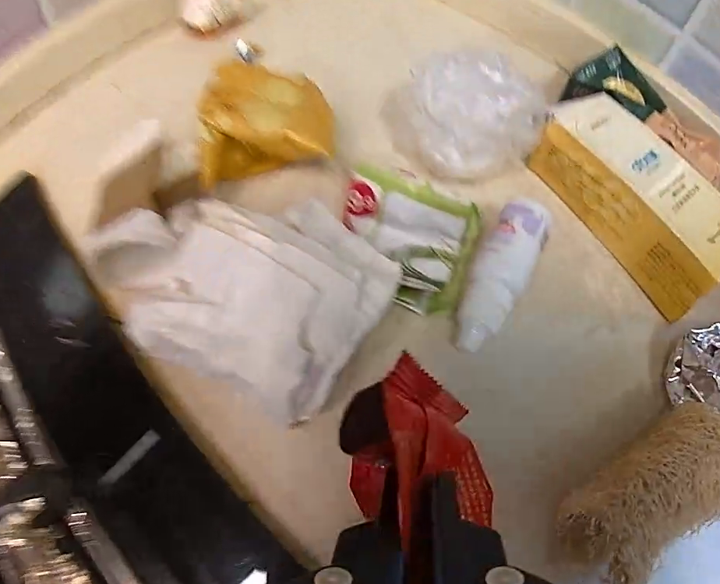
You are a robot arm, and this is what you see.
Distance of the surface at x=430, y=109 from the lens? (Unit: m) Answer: Roughly 0.213 m
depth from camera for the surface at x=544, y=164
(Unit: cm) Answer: Roughly 23.1 cm
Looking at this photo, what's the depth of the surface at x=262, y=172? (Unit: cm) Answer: Roughly 23.4 cm
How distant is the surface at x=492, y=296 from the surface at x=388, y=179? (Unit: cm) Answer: Roughly 7.2 cm
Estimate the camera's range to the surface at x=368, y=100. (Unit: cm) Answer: Roughly 26.5 cm
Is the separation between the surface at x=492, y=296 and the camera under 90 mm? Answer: No
